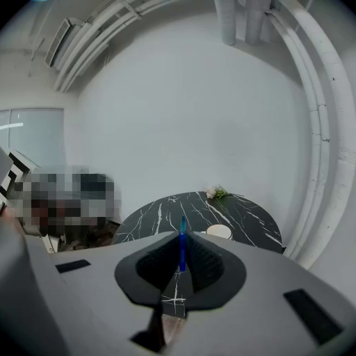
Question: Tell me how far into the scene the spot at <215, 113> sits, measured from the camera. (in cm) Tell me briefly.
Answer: The spot at <215, 113> appears at a camera distance of 70.8cm.

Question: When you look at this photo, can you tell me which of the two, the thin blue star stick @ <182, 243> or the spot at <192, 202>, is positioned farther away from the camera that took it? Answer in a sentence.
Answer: Out of the thin blue star stick @ <182, 243> and the spot at <192, 202>, the one further from the camera is the spot at <192, 202>.

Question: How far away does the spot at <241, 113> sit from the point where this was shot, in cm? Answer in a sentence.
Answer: The distance from the camera to the spot at <241, 113> is 63.7cm.

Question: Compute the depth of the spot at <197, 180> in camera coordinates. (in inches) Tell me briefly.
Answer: The spot at <197, 180> appears at a camera distance of 35.8in.

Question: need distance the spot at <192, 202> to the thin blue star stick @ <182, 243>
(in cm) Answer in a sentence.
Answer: The Euclidean distance from the spot at <192, 202> to the thin blue star stick @ <182, 243> measures 65.0cm.

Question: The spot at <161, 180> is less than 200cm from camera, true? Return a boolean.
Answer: true

